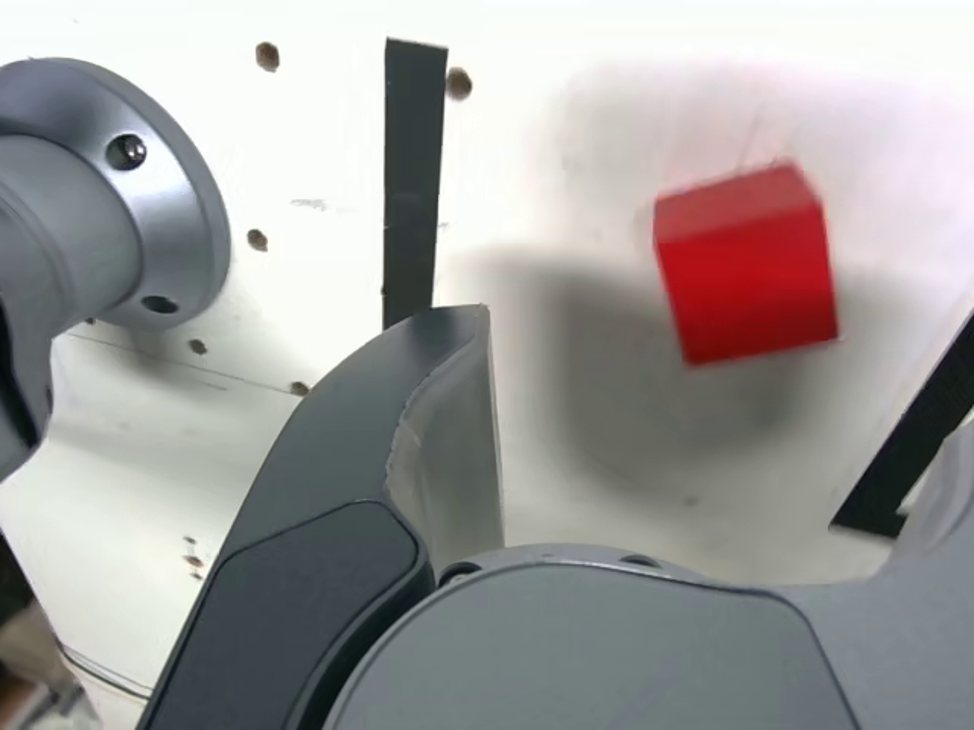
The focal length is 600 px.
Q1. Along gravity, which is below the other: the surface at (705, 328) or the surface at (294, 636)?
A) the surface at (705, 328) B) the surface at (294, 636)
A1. A

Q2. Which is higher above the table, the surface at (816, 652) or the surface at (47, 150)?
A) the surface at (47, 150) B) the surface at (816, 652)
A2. B

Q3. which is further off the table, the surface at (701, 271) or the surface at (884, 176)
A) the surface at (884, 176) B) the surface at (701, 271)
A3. B

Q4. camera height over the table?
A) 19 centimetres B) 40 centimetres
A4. A

